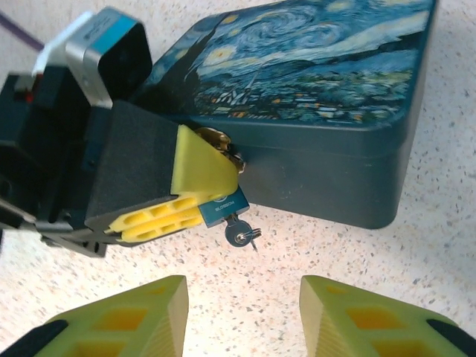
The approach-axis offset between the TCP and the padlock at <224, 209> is fifty-seven millimetres.
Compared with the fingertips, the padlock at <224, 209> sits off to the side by nine millimetres to the left.
